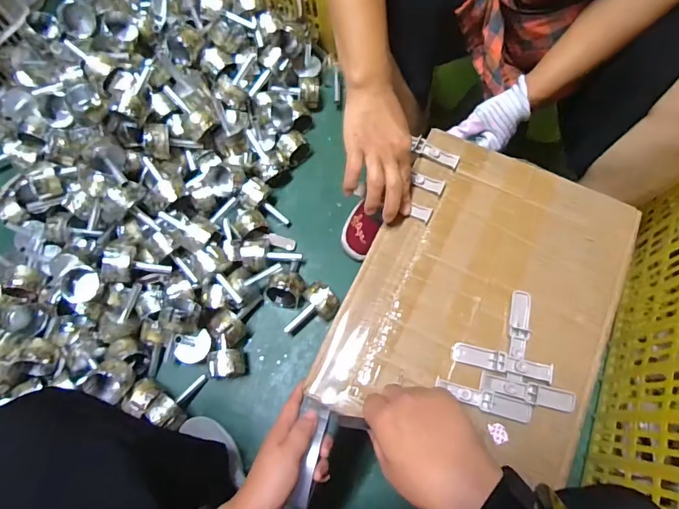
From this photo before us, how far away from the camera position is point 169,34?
0.814 meters

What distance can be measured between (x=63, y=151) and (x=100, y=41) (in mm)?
225

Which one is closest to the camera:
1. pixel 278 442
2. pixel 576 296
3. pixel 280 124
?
pixel 278 442

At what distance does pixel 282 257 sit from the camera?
0.799m

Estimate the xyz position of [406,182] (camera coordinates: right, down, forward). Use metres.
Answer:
(0.078, -0.084, 0.498)

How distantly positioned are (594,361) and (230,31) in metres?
0.803

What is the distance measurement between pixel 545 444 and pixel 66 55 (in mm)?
1024

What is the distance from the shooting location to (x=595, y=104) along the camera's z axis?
0.621 metres

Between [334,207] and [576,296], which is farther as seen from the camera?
[334,207]

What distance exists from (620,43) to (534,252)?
11.33 inches

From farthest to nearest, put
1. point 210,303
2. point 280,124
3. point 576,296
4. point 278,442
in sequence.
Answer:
point 280,124 > point 210,303 > point 576,296 > point 278,442

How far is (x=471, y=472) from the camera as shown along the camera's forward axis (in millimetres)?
303

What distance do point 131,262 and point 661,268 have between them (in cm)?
86.2

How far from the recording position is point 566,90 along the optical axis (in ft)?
2.126

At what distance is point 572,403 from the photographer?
1.484 feet

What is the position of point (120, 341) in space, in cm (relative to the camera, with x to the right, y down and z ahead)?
(-37.0, 14.6, 72.5)

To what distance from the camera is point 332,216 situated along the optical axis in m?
0.864

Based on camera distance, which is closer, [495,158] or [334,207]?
[495,158]

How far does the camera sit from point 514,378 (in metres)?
0.450

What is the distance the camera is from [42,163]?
0.758 m

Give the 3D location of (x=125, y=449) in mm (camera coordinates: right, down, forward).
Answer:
(-212, 193, 426)

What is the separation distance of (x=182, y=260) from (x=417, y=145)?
1.517 ft

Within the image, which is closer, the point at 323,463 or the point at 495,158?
the point at 323,463
